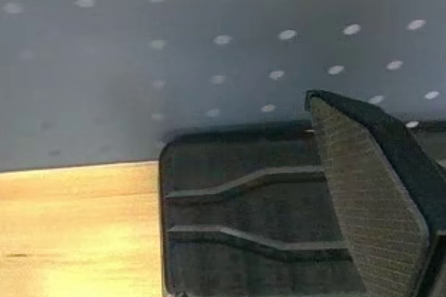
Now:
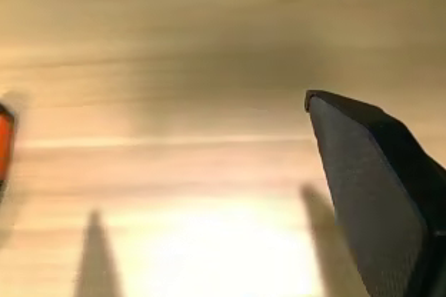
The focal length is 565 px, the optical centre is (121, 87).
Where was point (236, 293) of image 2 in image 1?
out of view
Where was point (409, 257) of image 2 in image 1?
on the gripper
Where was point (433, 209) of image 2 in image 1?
on the gripper
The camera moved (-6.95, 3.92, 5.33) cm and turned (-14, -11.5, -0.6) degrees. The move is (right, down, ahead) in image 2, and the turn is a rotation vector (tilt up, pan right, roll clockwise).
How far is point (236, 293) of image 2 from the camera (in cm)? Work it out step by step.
In image 1: out of view, so can't triangulate
Depth by eye ≈ 18.6 cm
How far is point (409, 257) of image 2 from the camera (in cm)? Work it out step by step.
In image 1: it moves with the camera, so can't triangulate
Depth by eye ≈ 8.5 cm
